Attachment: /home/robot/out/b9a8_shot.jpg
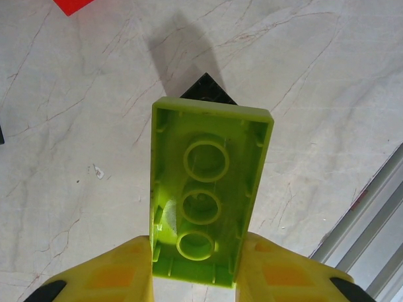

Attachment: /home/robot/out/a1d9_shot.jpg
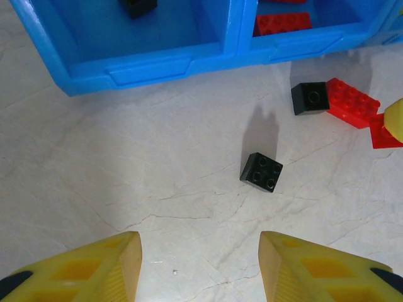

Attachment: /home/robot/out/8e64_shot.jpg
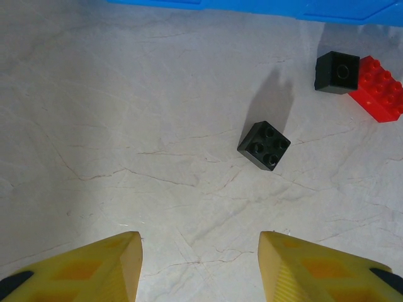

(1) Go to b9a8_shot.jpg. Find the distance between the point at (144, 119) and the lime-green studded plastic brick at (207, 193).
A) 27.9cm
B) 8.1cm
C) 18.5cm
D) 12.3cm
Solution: D
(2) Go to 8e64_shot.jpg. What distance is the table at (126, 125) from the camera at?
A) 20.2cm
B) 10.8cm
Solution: A
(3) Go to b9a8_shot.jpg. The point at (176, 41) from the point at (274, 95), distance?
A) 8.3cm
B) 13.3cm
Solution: A
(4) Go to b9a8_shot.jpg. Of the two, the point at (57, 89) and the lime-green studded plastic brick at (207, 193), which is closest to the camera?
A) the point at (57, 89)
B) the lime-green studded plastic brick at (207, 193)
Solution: B
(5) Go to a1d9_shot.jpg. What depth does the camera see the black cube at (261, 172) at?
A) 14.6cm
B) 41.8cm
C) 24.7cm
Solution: C
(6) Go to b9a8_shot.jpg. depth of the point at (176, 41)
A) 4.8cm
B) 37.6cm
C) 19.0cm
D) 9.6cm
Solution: C
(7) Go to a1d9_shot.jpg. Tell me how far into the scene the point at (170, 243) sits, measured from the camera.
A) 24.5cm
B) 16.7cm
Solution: A
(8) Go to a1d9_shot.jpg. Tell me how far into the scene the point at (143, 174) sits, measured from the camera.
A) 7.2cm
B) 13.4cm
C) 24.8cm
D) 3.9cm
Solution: C
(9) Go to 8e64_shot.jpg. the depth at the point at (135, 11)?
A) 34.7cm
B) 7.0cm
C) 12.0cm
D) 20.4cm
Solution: D
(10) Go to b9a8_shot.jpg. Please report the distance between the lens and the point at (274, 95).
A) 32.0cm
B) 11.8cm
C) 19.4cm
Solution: C
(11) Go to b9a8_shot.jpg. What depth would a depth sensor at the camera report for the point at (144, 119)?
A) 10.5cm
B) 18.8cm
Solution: B
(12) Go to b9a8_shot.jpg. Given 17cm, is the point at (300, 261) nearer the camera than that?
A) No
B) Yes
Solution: B
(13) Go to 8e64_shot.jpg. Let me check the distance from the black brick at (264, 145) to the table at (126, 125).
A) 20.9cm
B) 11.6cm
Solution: B
